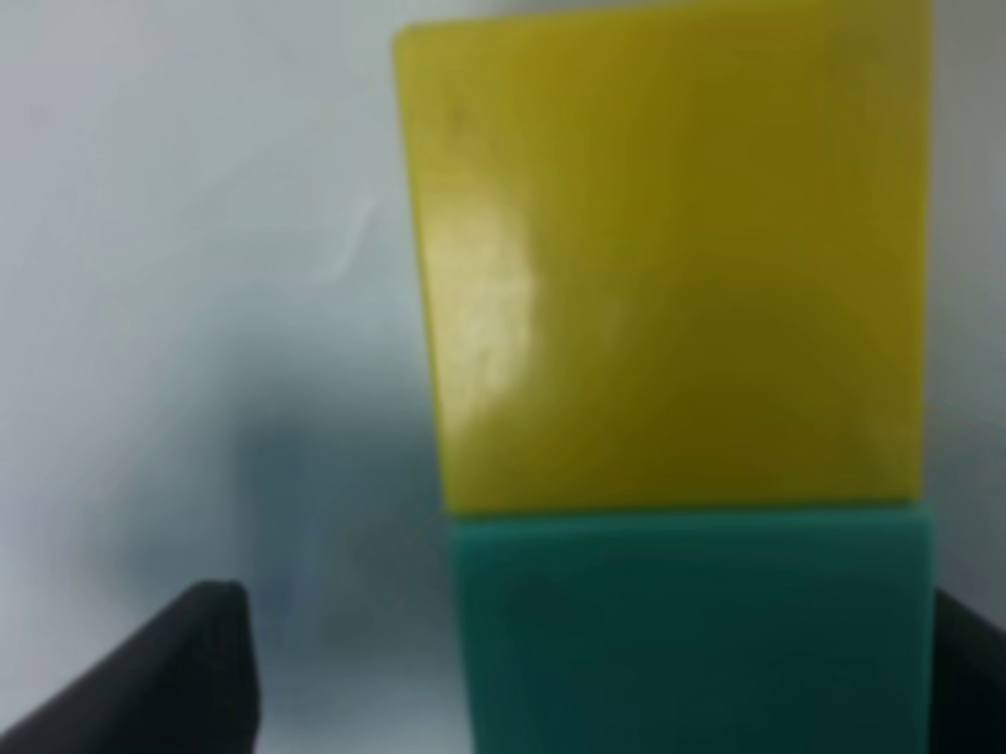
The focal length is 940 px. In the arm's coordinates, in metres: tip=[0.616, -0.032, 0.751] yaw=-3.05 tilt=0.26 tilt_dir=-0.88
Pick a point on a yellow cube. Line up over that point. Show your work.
Yellow cube: pixel (660, 267)
Going straight down, the gripper lands at: (536, 625)
Gap right in the image ≈ 0.014 m
Gap up in the image ≈ 0.046 m
Image right, in the arm's axes = (cos(yaw), sin(yaw)) = (cos(-3.05), sin(-3.05)) = (-0.996, -0.091)
Image up, in the arm's axes = (-sin(yaw), cos(yaw)) = (0.091, -0.996)
Move = gap right × image right + gap up × image up = 0.014 × (-0.996, -0.091) + 0.046 × (0.091, -0.996) = (-0.010, -0.047) m
Goal = tip + move = (0.616, -0.032) + (-0.010, -0.047) = (0.606, -0.079) m
Distance to move = √((-0.010)² + (-0.047)²) = 0.048 m
Lined up before the move (within 0.02 m)? 0.048 ≥ 0.02, so no
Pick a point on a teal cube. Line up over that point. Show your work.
Teal cube: pixel (692, 636)
Going straight down, the gripper lands at: (536, 625)
Gap right in the image ≈ 0.018 m
Gap up in the image ≈ 0.011 m
Image right, in the arm's axes = (cos(yaw), sin(yaw)) = (cos(-3.05), sin(-3.05)) = (-0.996, -0.091)
Image up, in the arm's axes = (-sin(yaw), cos(yaw)) = (0.091, -0.996)
Move = gap right × image right + gap up × image up = 0.018 × (-0.996, -0.091) + 0.011 × (0.091, -0.996) = (-0.017, -0.013) m
Goal = tip + move = (0.616, -0.032) + (-0.017, -0.013) = (0.599, -0.045) m
Distance to move = √((-0.017)² + (-0.013)²) = 0.021 m
Lined up before the move (within 0.02 m)? 0.021 ≥ 0.02, so no
